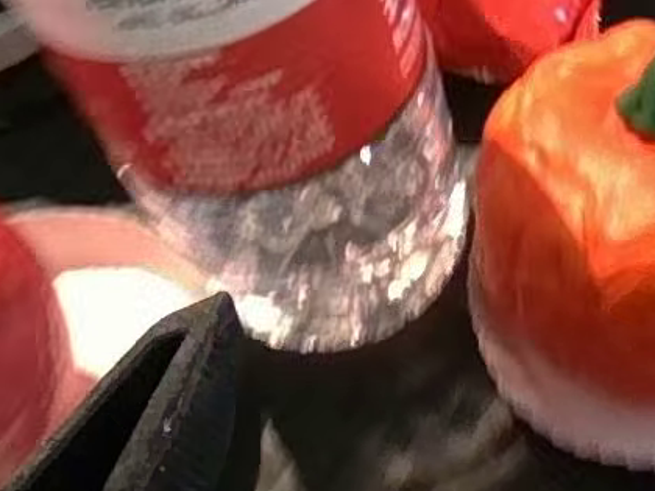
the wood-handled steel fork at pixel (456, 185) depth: not found
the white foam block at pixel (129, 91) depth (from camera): not visible
